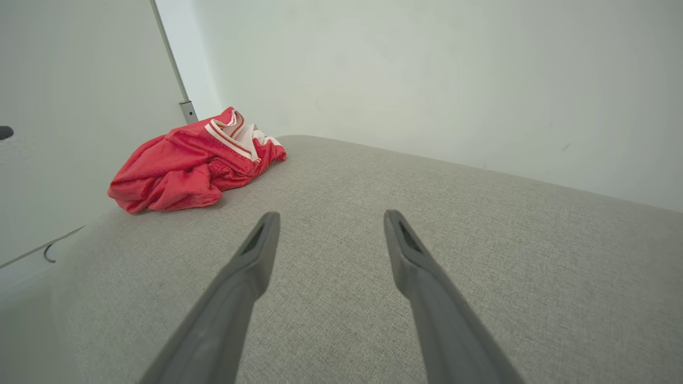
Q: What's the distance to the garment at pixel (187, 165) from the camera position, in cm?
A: About 35.7 centimetres
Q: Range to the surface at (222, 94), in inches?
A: About 41.3 inches
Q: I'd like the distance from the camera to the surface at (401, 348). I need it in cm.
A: About 17.1 centimetres
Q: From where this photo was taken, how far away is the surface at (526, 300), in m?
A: About 0.185 metres
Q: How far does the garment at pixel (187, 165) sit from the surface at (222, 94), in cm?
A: About 84.9 centimetres
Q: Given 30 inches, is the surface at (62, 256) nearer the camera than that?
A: Yes
